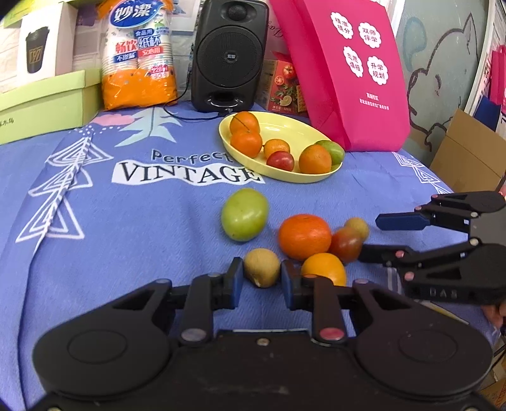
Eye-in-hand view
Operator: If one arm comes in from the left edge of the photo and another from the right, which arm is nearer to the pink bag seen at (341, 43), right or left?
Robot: Right.
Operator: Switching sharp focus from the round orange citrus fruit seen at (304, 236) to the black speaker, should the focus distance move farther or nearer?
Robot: Farther.
